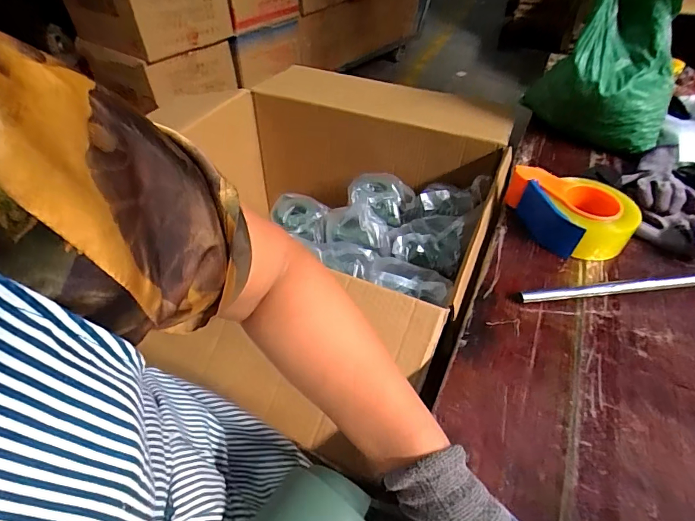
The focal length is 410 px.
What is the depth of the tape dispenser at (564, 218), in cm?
61.2
